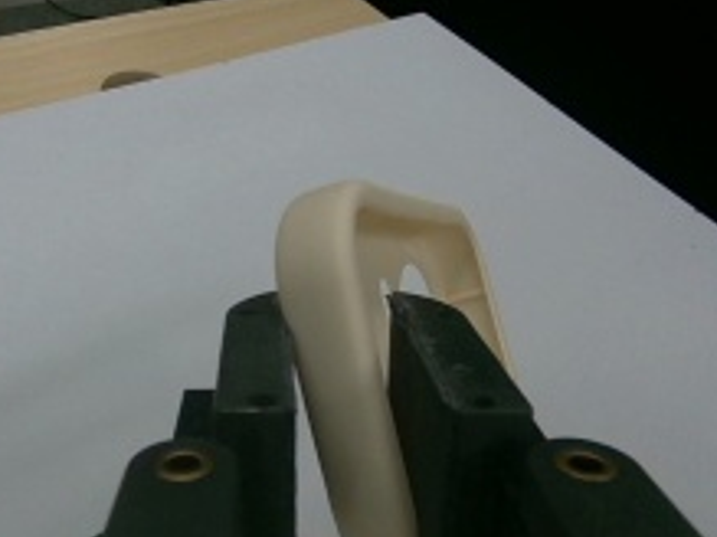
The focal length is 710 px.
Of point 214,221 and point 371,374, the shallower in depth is point 371,374.
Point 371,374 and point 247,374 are 1.8 cm apart.
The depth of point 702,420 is 35.4 cm.
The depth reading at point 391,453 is 9.2 cm.
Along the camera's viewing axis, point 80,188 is 33.3 cm out.
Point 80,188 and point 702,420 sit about 31.8 cm from each other.
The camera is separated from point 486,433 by 7.7 cm.
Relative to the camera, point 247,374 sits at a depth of 8.3 cm.
